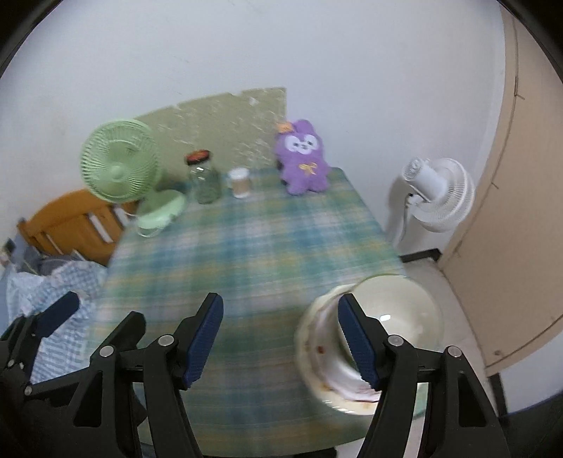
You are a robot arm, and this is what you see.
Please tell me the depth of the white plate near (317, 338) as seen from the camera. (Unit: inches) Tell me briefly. Looks like 10.6 inches.
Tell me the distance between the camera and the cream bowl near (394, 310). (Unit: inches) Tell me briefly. About 9.5 inches from the camera.
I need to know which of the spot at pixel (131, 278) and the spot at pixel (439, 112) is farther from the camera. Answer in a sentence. My answer is the spot at pixel (439, 112).
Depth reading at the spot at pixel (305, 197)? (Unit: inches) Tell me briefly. 22.8 inches.
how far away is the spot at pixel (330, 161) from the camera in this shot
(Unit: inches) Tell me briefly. Around 27.4 inches.
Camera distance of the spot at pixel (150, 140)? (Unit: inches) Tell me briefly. Somewhere near 14.5 inches.
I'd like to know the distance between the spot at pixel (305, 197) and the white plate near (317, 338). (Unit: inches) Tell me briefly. Close to 15.7 inches.
